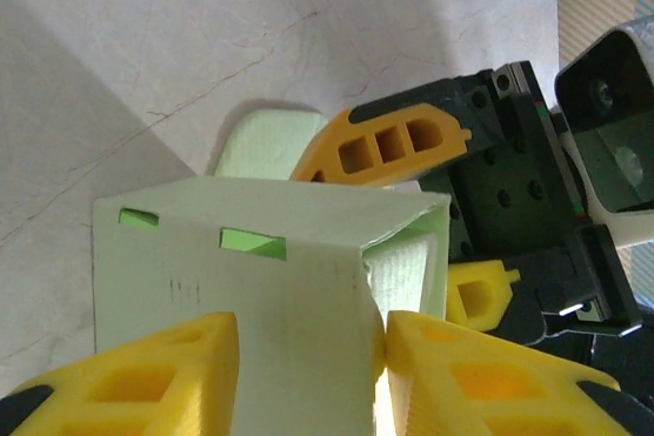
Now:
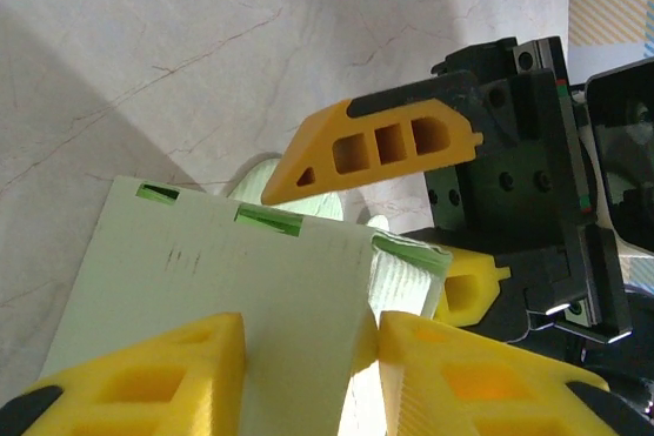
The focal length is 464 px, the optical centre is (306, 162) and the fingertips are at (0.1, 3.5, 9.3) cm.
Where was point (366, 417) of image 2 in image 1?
out of view
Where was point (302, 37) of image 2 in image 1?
[296, 72]
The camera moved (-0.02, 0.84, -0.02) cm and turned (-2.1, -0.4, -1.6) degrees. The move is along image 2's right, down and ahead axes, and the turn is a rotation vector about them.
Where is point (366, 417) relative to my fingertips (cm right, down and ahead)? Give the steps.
Match in image 1: out of view, so can't triangulate
Depth ≈ 8.8 cm
Right of the camera = (x - centre x) * depth / focal length = (366 - 306) * 8.8 / 464 = 1.1 cm
Down from the camera = (y - centre y) * depth / focal length = (417 - 162) * 8.8 / 464 = 4.8 cm
Offset = (right, down, depth) - fingertips = (1.1, 4.8, 8.8) - (0.1, 3.5, 9.3) = (1.0, 1.3, -0.5) cm
Between the fingers? maybe
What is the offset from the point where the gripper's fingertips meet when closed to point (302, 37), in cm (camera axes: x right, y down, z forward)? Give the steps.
Match in image 1: (296, 72)
Lens distortion: small, but there's too little parallax to triangulate reliably
Depth ≈ 21.1 cm
Right of the camera = (x - centre x) * depth / focal length = (302 - 306) * 21.1 / 464 = -0.2 cm
Down from the camera = (y - centre y) * depth / focal length = (37 - 162) * 21.1 / 464 = -5.7 cm
Offset = (right, down, depth) - fingertips = (-0.2, -5.7, 21.1) - (0.1, 3.5, 9.3) = (-0.3, -9.2, 11.8) cm
Between the fingers? no
